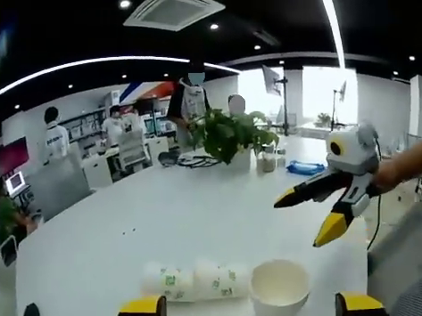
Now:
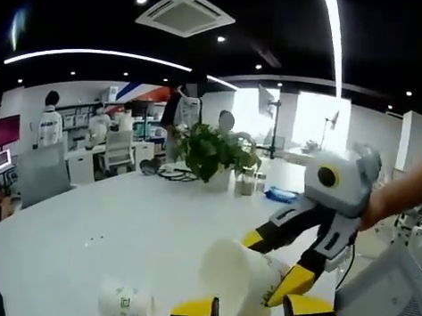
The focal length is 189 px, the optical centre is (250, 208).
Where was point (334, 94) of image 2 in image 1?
[337, 66]
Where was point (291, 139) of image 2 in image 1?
[302, 114]
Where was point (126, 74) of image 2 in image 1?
[124, 76]
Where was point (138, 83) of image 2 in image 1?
[139, 82]
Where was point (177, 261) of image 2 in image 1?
[213, 239]
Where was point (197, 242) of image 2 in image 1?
[229, 220]
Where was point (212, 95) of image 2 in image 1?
[215, 82]
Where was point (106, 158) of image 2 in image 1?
[121, 158]
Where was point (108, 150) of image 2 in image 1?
[122, 151]
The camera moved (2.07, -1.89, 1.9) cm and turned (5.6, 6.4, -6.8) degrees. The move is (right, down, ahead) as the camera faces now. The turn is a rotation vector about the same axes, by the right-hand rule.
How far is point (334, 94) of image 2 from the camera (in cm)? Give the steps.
Same point in image 1: (337, 66)
Lens distortion: too large to triangulate
Depth by eye ≈ 451.1 cm
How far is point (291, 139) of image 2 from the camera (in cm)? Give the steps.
Same point in image 1: (302, 114)
Lens distortion: too large to triangulate
Depth by eye ≈ 542.6 cm
